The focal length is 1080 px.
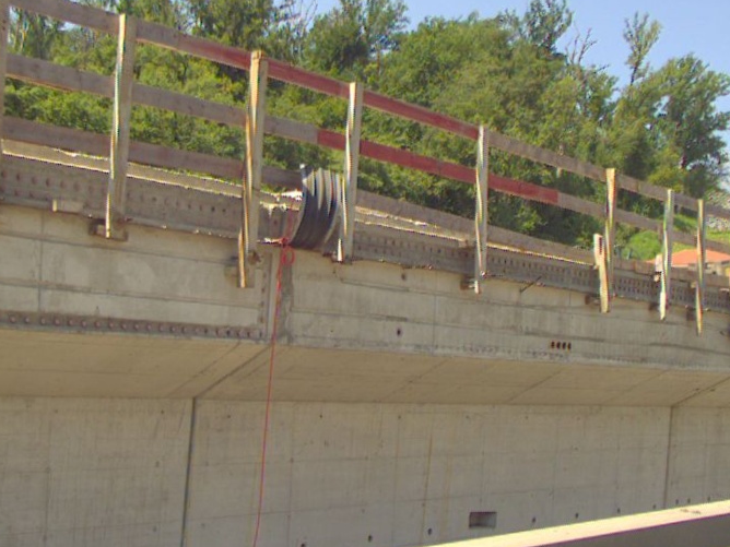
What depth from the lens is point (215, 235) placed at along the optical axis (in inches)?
356

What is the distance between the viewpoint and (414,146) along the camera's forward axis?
430 inches

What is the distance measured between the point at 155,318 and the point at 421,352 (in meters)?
3.55

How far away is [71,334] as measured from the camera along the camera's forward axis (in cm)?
802

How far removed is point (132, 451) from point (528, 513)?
6714 mm

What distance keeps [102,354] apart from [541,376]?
669 cm

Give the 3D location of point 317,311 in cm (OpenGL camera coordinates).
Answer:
(-45, -34, -1000)

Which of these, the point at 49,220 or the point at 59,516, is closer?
the point at 49,220

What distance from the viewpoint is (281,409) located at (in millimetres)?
11087

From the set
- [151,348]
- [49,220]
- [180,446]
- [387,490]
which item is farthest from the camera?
[387,490]

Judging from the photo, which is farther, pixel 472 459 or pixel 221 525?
pixel 472 459

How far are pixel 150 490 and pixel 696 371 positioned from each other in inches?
370

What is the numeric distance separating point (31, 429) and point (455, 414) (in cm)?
599

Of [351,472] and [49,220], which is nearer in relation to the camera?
[49,220]

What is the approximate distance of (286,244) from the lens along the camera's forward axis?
9425mm

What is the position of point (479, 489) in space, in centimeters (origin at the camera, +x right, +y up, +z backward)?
(140, -261, -1370)

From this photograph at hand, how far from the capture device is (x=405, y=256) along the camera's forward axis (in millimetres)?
11015

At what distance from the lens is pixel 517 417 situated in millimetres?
14387

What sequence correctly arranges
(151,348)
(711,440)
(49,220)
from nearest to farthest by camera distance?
1. (49,220)
2. (151,348)
3. (711,440)

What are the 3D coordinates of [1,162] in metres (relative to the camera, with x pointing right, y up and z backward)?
(-2.58, 0.77, -7.55)

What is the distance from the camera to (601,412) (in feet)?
52.6

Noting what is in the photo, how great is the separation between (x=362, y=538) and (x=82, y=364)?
462cm

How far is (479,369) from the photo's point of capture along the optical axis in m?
12.6
